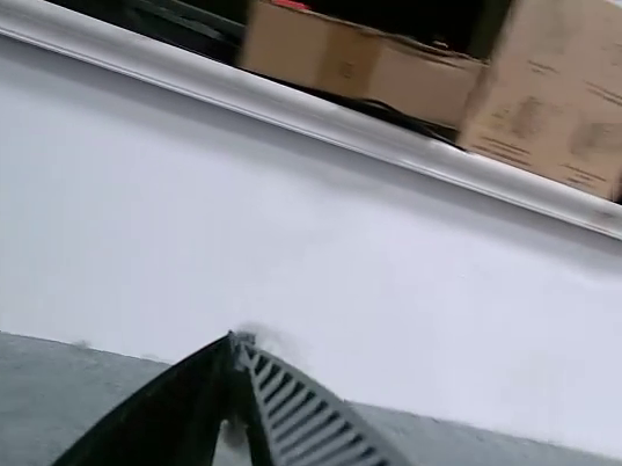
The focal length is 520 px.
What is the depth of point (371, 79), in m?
0.431
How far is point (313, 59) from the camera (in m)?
0.421
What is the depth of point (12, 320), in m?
0.442
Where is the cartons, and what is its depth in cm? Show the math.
Location: (367, 62)
Edge pixels: (249, 30), (467, 95)
Size in the image = √((467 - 249)² + (95 - 30)²) = 227 px
True size ≈ 19.3 cm
Distance = focal length × true size / size in the image = 520 × 19.3 / 227 = 44.2 cm
